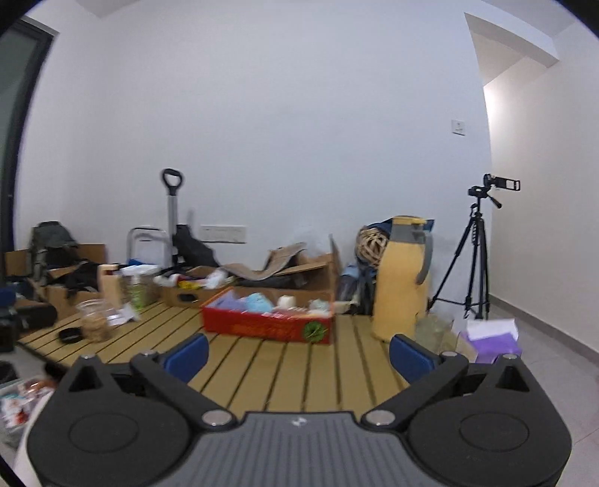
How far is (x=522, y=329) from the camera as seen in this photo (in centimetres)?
191.9

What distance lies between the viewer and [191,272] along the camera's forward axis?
1.074m

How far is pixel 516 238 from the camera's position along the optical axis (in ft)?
6.823

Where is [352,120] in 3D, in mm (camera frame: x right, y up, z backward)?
(272, 787, -1299)

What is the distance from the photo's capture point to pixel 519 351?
1.442ft

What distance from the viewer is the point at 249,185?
4.583 feet

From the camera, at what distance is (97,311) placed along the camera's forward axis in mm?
556

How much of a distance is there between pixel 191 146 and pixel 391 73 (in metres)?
1.209

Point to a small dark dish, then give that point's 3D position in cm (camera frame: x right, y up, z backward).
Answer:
(71, 334), at (-60.1, -16.8, -53.2)

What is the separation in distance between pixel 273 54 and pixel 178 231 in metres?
1.144

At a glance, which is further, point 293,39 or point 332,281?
point 293,39

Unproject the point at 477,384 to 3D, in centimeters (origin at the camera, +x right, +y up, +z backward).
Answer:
(5.8, -3.7, -7.3)

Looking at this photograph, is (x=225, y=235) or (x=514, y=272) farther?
(x=514, y=272)

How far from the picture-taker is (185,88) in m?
1.306

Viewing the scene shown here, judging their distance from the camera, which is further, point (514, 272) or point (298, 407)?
point (514, 272)

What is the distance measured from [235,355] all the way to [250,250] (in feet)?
3.063

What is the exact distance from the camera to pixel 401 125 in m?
1.282

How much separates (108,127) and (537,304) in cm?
364.6
